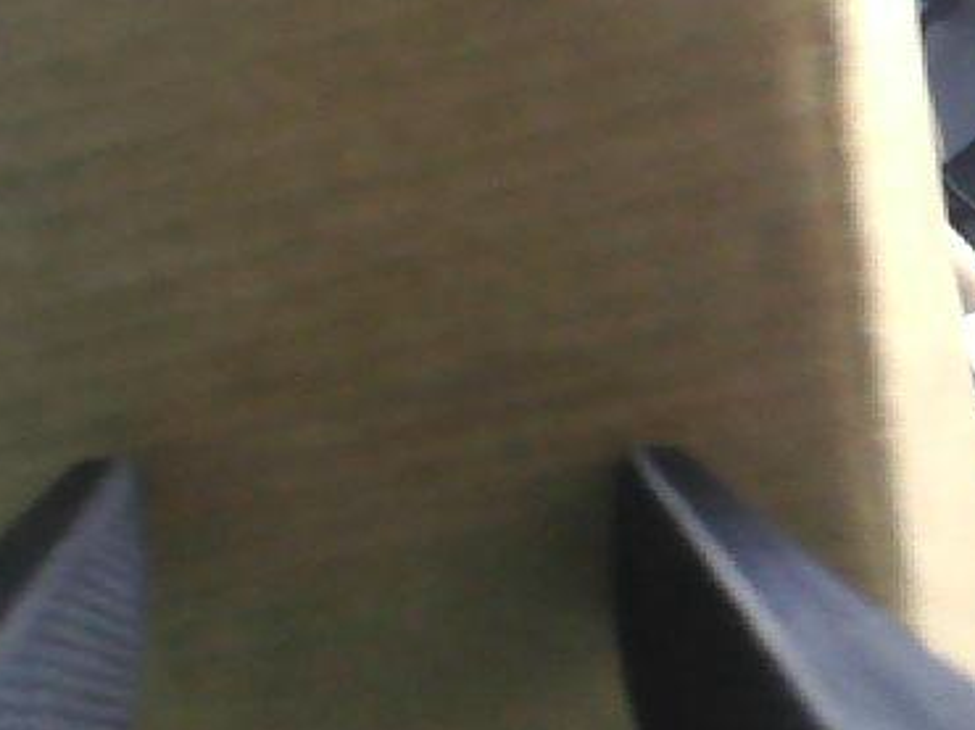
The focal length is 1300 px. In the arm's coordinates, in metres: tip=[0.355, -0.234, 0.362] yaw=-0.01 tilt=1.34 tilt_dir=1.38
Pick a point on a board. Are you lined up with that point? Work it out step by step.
Board: pixel (328, 35)
Spot straight below the gripper: (387, 547)
Gap right in the image ~ -0.030 m
Gap up in the image ~ 0.018 m
Image right, in the arm's axes = (cos(yaw), sin(yaw)) = (cos(-0.01), sin(-0.01)) = (1.000, -0.010)
Image up, in the arm's axes = (-sin(yaw), cos(yaw)) = (0.010, 1.000)
Move = gap right * image right + gap up * image up = -0.030 * (1.000, -0.010) + 0.018 * (0.010, 1.000) = (-0.030, 0.018) m
New position = tip + move = (0.355, -0.234) + (-0.030, 0.018) = (0.325, -0.216) m
Length of the move = sqrt((-0.030)**2 + 0.018**2) = 0.035 m
Lined up (within 0.02 m)? 0.035 >= 0.02, so no
